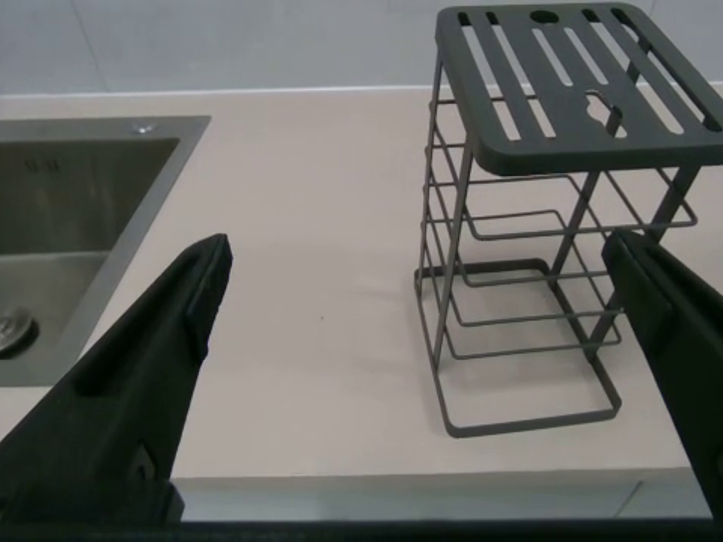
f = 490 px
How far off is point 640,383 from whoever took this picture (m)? 0.338 meters.
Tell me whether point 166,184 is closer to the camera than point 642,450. No.
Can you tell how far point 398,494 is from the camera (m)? 0.314 meters.
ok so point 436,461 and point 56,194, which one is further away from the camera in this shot Point 56,194.
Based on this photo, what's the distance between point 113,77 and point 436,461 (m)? 0.703 meters.
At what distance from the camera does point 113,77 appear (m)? 0.726 meters.
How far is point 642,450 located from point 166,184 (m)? 0.508 meters.
